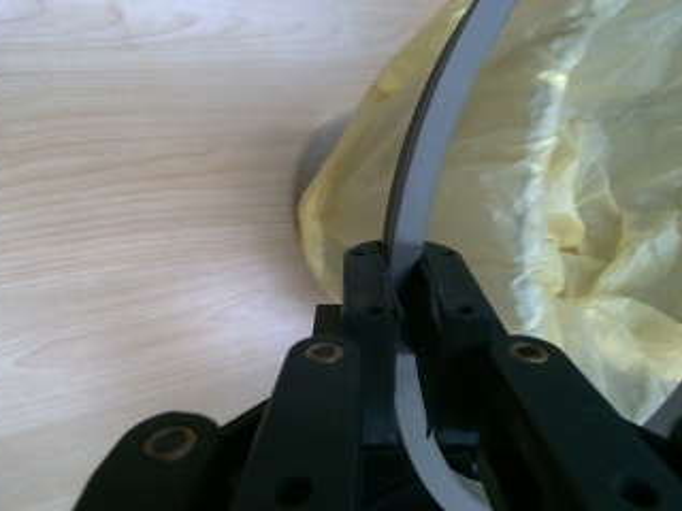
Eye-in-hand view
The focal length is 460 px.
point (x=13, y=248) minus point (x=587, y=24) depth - 0.138 m
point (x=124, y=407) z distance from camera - 0.346 m
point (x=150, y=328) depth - 0.348 m
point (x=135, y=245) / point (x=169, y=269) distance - 0.029 m
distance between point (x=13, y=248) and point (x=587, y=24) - 0.339 m
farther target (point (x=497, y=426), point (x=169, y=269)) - Point (x=169, y=269)
